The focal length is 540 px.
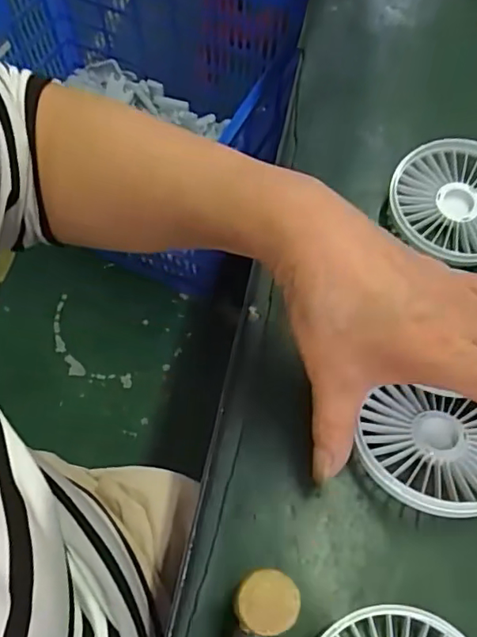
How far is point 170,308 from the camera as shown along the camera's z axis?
117.6 centimetres

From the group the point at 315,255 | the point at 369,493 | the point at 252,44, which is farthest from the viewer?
the point at 252,44

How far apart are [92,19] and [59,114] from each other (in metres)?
1.16

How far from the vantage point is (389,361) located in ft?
0.74

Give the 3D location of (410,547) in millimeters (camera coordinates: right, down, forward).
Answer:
(88, 117, 265)

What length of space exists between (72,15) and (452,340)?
4.396ft

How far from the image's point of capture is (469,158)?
38.0 centimetres

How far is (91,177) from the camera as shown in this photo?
0.30m

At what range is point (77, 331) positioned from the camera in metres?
1.14

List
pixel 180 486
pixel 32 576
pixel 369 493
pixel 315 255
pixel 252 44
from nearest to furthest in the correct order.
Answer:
pixel 32 576, pixel 315 255, pixel 369 493, pixel 180 486, pixel 252 44

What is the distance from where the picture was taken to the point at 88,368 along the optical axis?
1103 millimetres

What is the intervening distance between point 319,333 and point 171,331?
931mm

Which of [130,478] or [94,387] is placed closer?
[130,478]

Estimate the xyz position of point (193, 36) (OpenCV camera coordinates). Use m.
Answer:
(-0.100, -0.613, 1.277)

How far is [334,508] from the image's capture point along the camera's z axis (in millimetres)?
275

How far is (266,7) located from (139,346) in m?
0.72

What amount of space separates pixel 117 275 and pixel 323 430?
101.3 centimetres

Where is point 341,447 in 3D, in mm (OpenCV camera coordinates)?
(48, 62, 249)

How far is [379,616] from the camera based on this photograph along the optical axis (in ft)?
0.78

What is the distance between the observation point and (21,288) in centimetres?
117.4

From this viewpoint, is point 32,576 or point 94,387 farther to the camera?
point 94,387

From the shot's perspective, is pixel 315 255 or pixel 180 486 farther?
pixel 180 486

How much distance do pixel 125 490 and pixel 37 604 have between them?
0.898 feet
